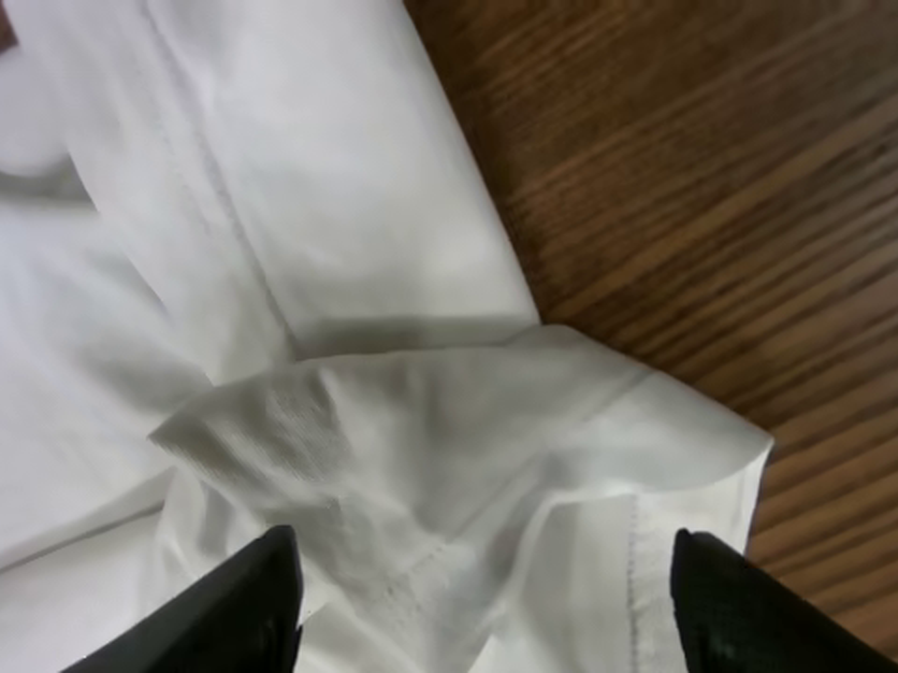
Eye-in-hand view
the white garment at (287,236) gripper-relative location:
4 centimeters to the left, 4 centimeters up and 4 centimeters forward
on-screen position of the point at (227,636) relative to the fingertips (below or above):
below
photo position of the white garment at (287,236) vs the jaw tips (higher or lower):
higher
